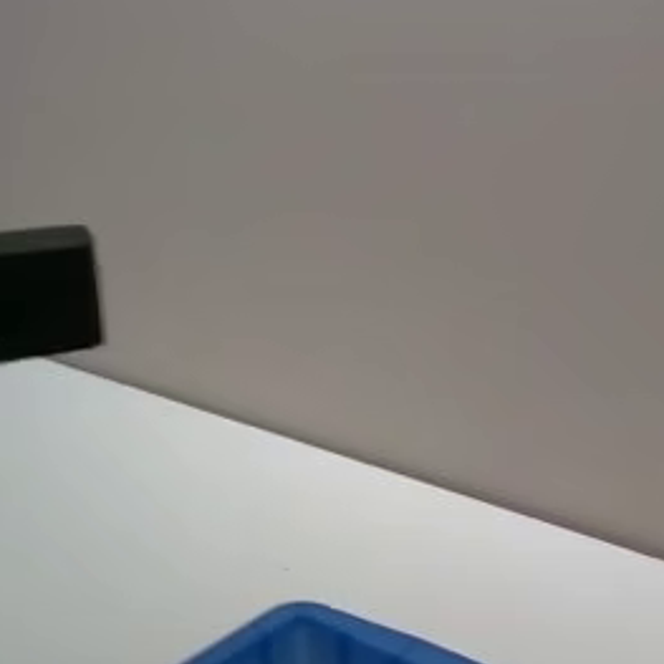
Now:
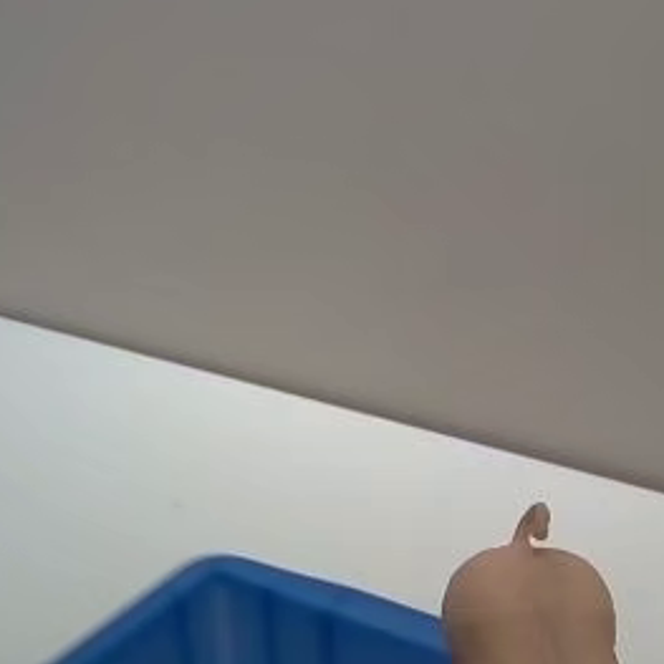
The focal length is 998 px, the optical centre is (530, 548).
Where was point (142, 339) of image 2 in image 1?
[251, 410]
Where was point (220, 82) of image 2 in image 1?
[341, 186]
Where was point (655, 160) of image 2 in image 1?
out of view
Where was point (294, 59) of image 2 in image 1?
[407, 169]
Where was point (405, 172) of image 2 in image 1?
[498, 272]
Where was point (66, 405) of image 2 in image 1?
[179, 464]
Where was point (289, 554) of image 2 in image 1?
[366, 610]
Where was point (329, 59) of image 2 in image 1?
[438, 171]
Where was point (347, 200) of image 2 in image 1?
[444, 294]
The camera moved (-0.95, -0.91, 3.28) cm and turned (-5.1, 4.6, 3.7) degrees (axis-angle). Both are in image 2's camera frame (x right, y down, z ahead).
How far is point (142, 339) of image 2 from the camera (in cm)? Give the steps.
Same point in image 1: (251, 410)
Lens distortion: small
Corrected for the turn = (251, 410) rotated by (5.1, -4.6, -3.7) degrees = (145, 335)
Shift in y = 335 - 339 = -4 px, too small to triangulate
Estimated depth ≈ 63.1 cm
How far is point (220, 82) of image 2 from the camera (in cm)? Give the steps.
Same point in image 1: (341, 186)
Lens distortion: small
Corrected for the turn = (341, 186) rotated by (5.1, -4.6, -3.7) degrees = (220, 90)
Shift in y = 90 - 82 = 8 px, too small to triangulate
Estimated depth ≈ 52.9 cm
